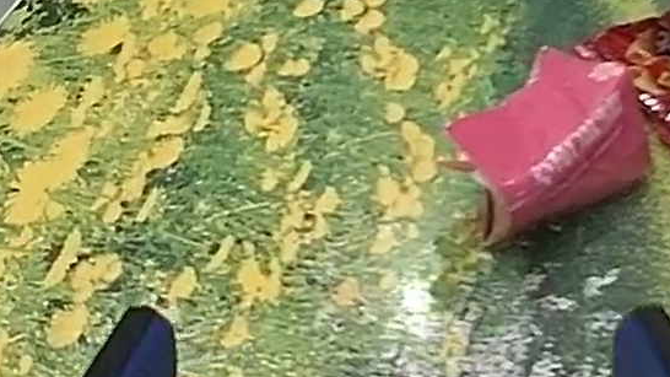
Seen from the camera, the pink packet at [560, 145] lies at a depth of 21.2 cm.
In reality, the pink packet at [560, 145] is 4.2 cm wide.
